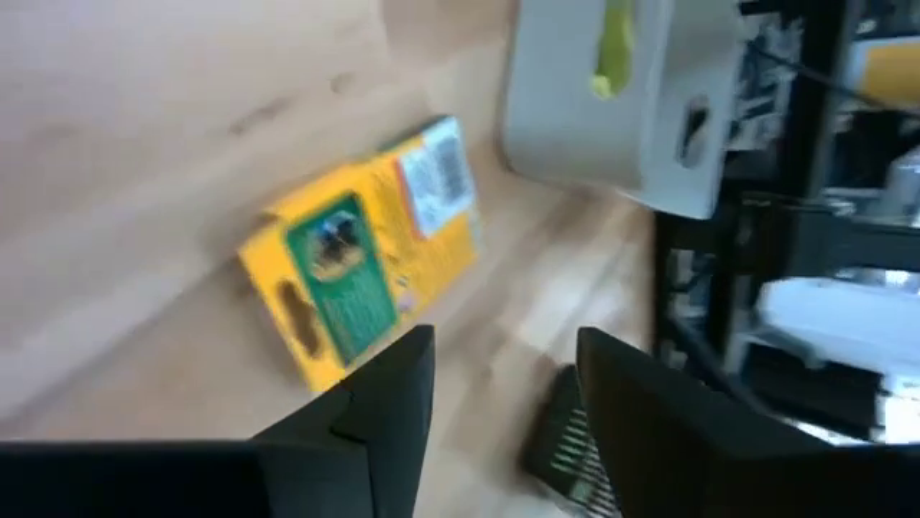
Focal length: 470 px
Is the black basket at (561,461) found on the right side of the jaws from the camera's view? Format: JSON
=> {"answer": true}
How far do the arm's fingertips sit from the yellow-and-green Crayola crayon box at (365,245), in millimetres? Format: JSON
=> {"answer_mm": 88}
Identify whether the end effector should move up or down in the wrist image to point at the black basket. Format: JSON
=> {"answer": "down"}
Distance of the black basket from the lens, in millimetres? Format: JSON
=> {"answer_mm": 327}
